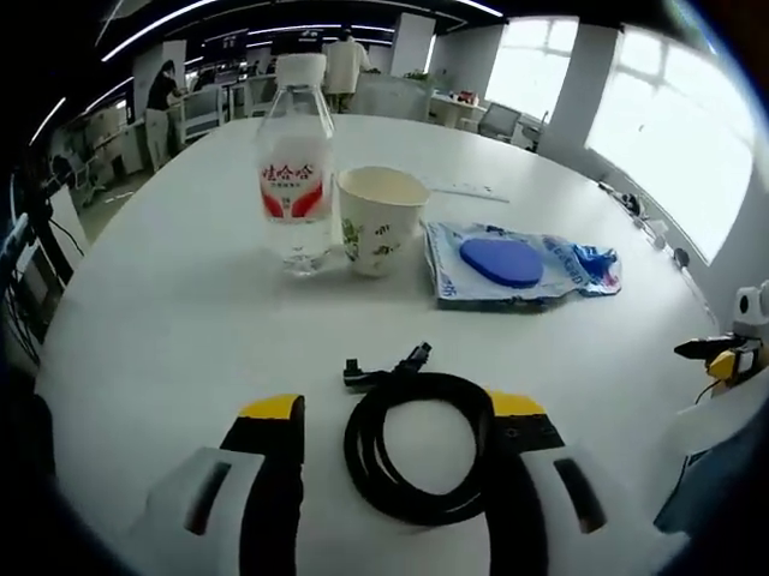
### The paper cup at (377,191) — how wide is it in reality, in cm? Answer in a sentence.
Side to side, the width of the paper cup at (377,191) is about 5.8 centimetres.

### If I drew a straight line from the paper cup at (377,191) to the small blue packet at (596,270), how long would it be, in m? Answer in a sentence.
Going straight from the paper cup at (377,191) to the small blue packet at (596,270) covers 0.341 metres.

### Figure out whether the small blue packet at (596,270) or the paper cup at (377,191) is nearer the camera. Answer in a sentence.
Of the paper cup at (377,191) and the small blue packet at (596,270), the lower depth value goes to the paper cup.

